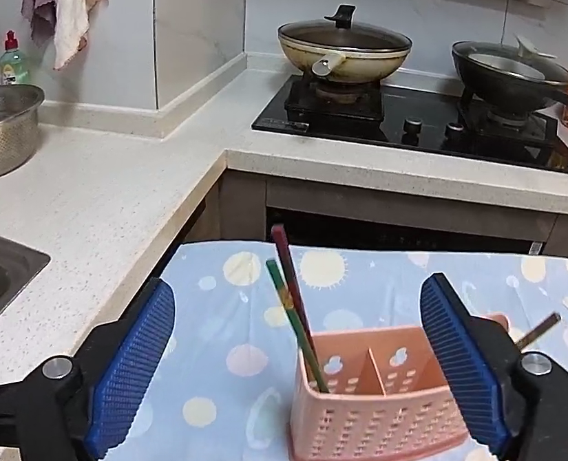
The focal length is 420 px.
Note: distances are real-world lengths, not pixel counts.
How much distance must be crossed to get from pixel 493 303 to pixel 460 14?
35.91 inches

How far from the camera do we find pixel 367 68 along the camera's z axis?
0.852 metres

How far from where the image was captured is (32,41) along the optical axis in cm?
72.9

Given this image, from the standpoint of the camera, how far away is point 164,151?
0.759m

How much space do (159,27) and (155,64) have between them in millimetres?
72

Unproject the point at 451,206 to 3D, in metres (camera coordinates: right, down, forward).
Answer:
(0.317, -0.040, 0.760)

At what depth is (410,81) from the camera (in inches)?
46.37

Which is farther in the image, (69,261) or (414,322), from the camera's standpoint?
(414,322)

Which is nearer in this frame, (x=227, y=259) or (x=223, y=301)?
(x=223, y=301)

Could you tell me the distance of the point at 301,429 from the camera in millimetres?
323

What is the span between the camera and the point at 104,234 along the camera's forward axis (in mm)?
542

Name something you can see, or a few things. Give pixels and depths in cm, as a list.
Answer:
- pink perforated plastic utensil basket [379,413]: 29.6 cm

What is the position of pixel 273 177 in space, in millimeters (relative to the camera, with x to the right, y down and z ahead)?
(-20, -100, 800)

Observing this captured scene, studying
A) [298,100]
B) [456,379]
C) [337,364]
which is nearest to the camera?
[456,379]

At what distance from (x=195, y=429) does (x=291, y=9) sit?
45.42 inches

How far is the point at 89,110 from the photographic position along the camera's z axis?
79.7 centimetres

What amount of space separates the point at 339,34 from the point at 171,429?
2.749 feet

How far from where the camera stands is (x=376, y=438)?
1.065 feet
